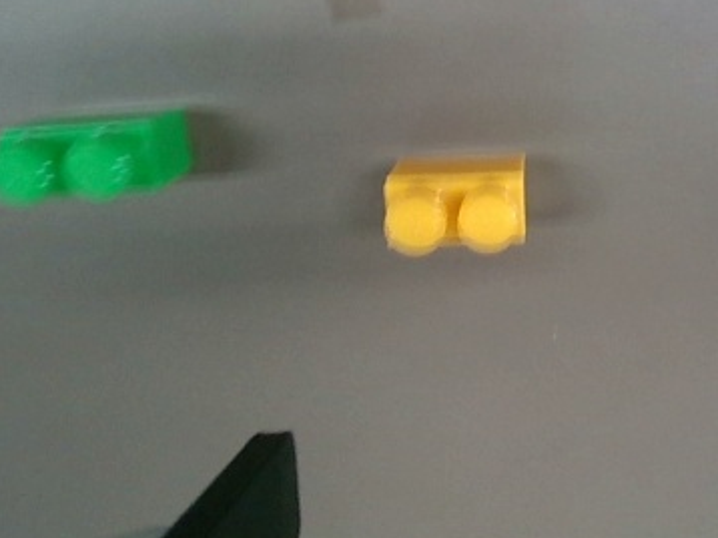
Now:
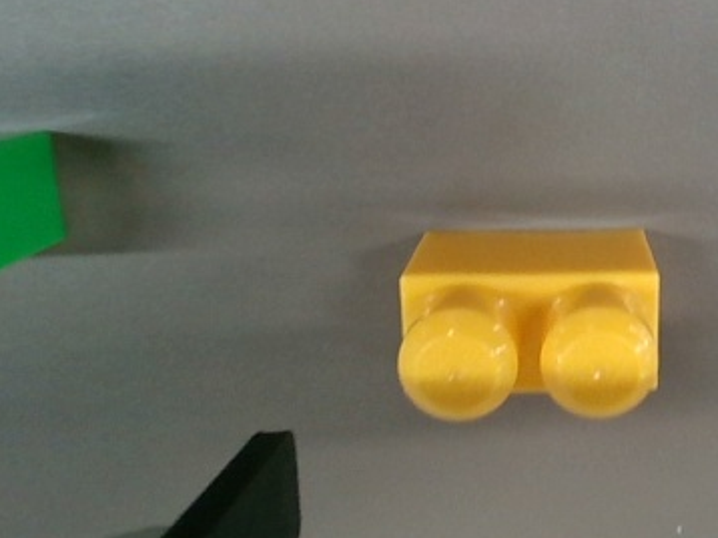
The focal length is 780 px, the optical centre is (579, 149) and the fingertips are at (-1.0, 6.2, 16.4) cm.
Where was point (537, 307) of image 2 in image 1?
[458, 196]
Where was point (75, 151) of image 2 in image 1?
[198, 119]
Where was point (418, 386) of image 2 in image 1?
[394, 238]
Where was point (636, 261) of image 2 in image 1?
[513, 169]
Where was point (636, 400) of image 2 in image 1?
[509, 243]
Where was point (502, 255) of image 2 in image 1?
[440, 169]
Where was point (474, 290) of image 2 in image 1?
[424, 188]
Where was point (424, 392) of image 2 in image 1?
[397, 241]
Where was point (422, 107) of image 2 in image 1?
[394, 86]
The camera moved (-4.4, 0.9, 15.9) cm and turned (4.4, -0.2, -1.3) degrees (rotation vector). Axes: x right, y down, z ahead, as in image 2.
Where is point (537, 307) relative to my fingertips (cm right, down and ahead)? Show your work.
In image 1: (458, 196)
Lens distortion: small
Corrected for the turn = (458, 196) rotated by (-4.4, 0.2, 1.3) degrees = (458, 254)
Shift in x = 458 - 537 = -79 px
Pixels from centre = 458 - 579 = -121 px
Depth = (focal length * move right - pixels from centre * move ahead) / shift = (780 * (-4.4) - (-121) * 15.9) / (-79) = (-3432 - (-1923.9)) / (-79) = -1508.1 / (-79) = 19.1 cm
Right of the camera = (x - centre x) * depth / focal length = (537 - 579) * 19.1 / 780 = -1.0 cm
Down from the camera = (y - centre y) * depth / focal length = (307 - 149) * 19.1 / 780 = 3.9 cm
Offset = (right, down, depth) - fingertips = (-1.0, 3.9, 19.1) - (-1.0, 6.2, 16.4) = (0.0, -2.3, 2.7) cm
Between the fingers? no
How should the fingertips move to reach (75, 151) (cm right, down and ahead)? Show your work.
In image 1: (198, 119)
Lens distortion: small
Corrected for the turn = (198, 119) rotated by (-4.4, 0.2, 1.3) degrees = (202, 170)
Shift in x = 202 - 75 = 127 px
Pixels from centre = 202 - 579 = -377 px
Depth = (focal length * move right - pixels from centre * move ahead) / shift = (780 * (-4.4) - (-377) * 15.9) / 127 = (-3432 - (-5994.3)) / 127 = 2562.3 / 127 = 20.2 cm
Right of the camera ≈ -13.2 cm
Down from the camera ≈ 0.1 cm
Offset = (right, down, depth) - fingertips = (-13.2, 0.1, 20.2) - (-1.0, 6.2, 16.4) = (-12.2, -6.1, 3.8) cm
Between the fingers? no
